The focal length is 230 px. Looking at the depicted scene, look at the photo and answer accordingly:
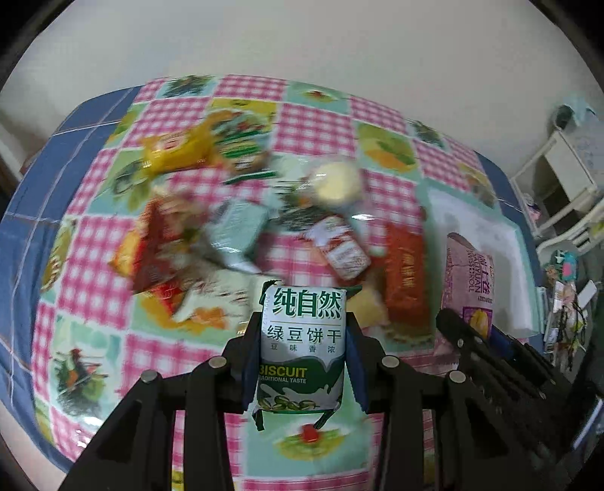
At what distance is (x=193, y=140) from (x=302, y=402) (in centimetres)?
27.8

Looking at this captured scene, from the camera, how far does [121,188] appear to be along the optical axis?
8.99 inches

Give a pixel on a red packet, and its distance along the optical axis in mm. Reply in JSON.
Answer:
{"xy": [406, 280], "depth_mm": 242}

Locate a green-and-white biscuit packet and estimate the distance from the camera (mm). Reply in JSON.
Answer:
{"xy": [302, 348], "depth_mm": 98}

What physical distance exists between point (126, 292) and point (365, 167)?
0.345 meters

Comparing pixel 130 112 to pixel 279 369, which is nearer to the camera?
pixel 279 369

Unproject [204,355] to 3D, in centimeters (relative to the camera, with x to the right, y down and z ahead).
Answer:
(-8.6, 8.6, 18.3)

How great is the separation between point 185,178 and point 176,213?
0.082 m

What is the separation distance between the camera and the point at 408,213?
0.297m

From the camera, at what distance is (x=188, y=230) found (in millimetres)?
208

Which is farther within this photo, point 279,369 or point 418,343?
point 418,343

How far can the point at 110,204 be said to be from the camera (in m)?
0.217

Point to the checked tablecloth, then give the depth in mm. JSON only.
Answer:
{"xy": [313, 128], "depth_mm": 318}

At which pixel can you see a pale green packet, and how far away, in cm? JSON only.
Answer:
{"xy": [238, 230], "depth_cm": 20.8}

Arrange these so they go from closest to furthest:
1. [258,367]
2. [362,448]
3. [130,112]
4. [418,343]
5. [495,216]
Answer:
[258,367], [362,448], [418,343], [130,112], [495,216]

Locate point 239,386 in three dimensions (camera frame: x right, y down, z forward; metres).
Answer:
(-0.021, 0.043, 0.069)

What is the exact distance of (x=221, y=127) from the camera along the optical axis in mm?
289

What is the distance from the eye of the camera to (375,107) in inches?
14.86

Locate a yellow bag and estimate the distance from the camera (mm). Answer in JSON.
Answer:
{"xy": [174, 151], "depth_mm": 221}

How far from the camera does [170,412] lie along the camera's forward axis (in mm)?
58

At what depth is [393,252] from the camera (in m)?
0.253

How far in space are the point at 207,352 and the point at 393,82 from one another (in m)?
0.545
